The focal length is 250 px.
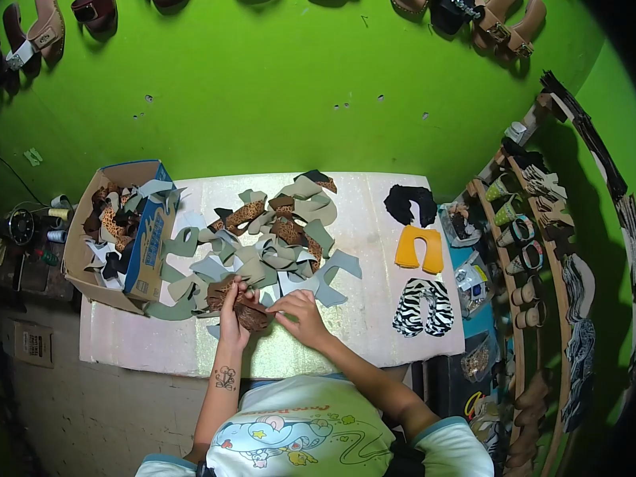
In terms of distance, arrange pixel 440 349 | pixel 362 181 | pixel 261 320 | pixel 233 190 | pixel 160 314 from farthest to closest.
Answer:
pixel 362 181 → pixel 233 190 → pixel 440 349 → pixel 160 314 → pixel 261 320

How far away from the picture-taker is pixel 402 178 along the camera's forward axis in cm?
78.9

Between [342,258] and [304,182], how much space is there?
0.25m

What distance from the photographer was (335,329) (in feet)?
1.93

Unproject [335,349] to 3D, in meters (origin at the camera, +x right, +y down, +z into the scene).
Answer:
(0.036, 0.200, 0.414)

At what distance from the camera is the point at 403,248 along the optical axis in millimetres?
686

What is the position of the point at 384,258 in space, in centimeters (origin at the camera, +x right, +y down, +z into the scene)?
(18.8, 5.7, 67.8)

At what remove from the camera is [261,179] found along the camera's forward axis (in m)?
0.72

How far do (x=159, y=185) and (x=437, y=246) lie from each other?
0.79m

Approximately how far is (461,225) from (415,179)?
274mm

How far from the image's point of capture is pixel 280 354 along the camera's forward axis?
54.6cm

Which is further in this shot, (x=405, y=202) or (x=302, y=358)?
(x=405, y=202)

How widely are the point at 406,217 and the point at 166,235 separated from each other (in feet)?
2.34

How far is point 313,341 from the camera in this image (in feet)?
1.37

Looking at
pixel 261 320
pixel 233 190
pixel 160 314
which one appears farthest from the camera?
pixel 233 190

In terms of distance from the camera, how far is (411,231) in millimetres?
703

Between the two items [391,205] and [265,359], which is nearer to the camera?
[265,359]

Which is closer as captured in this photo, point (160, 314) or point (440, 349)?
point (160, 314)

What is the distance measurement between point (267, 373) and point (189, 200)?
548mm

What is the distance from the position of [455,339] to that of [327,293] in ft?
1.35

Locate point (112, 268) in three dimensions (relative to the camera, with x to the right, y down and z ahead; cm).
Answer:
(-52.5, 7.8, 46.6)

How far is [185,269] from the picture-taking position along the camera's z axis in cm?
58.2

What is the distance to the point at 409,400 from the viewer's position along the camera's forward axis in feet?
1.12
